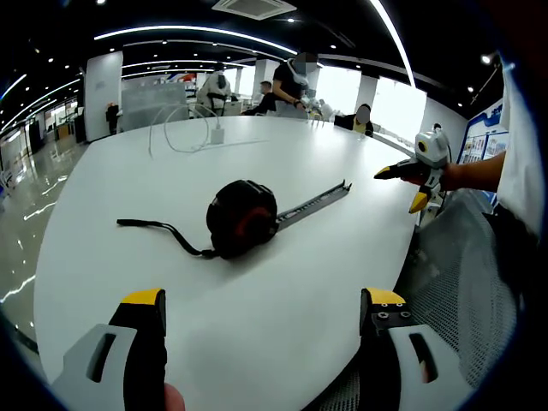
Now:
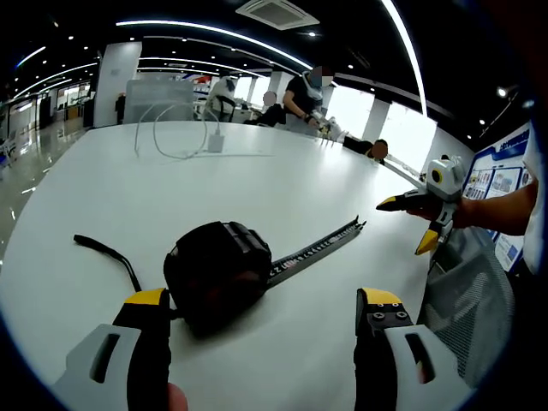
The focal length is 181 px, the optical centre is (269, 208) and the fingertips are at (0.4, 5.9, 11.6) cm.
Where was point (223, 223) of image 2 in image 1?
[244, 180]
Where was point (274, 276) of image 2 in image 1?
[280, 223]
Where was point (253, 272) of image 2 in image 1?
[265, 210]
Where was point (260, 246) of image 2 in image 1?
[268, 191]
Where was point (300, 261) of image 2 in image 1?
[298, 213]
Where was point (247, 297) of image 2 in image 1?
[262, 232]
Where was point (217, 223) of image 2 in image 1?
[240, 180]
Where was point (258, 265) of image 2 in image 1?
[268, 204]
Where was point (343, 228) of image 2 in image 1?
[332, 189]
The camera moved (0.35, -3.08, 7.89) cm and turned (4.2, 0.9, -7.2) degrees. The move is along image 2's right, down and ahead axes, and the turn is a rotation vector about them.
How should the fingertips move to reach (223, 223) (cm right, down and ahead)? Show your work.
Same point in image 1: (244, 180)
Lens distortion: small
Corrected for the turn = (244, 180) rotated by (-4.2, -0.9, 7.2) degrees = (244, 190)
Shift in y = 190 - 223 = -33 px
Pixels from centre = 190 - 208 = -18 px
Depth = (focal length * move down - pixels from centre * move ahead) / shift = (181 * (-3.08) - (-18) * 7.89) / (-33) = (-557.48 - (-142.02)) / (-33) = -415.46 / (-33) = 12.6 cm
Right of the camera = (x - centre x) * depth / focal length = (223 - 269) * 12.6 / 181 = -3.2 cm
Down from the camera = (y - centre y) * depth / focal length = (223 - 208) * 12.6 / 181 = 1.0 cm
From the fingertips = (right, down, depth) - fingertips = (-3.2, 1.0, 12.6) - (0.4, 5.9, 11.6) = (-3.6, -4.9, 1.0) cm
Between the fingers? no
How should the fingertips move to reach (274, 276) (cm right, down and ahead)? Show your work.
Same point in image 1: (280, 223)
Lens distortion: too large to triangulate
Depth ~ 19.0 cm
Right of the camera ~ 0.5 cm
Down from the camera ~ 7.4 cm
From the fingertips = (right, down, depth) - fingertips = (0.5, 7.4, 19.0) - (0.4, 5.9, 11.6) = (0.1, 1.5, 7.4) cm
Between the fingers? no
